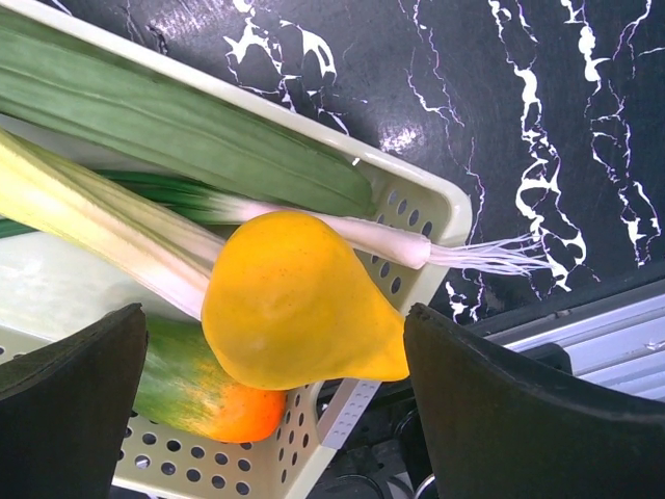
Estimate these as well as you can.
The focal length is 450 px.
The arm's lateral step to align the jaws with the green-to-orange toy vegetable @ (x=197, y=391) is 43 mm left.
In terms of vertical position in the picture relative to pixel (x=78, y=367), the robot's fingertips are further up.
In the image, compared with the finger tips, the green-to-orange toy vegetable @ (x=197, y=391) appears lower.
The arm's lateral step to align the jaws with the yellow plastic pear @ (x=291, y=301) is 6 mm right.
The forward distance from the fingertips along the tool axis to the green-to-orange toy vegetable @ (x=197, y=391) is 20 mm.
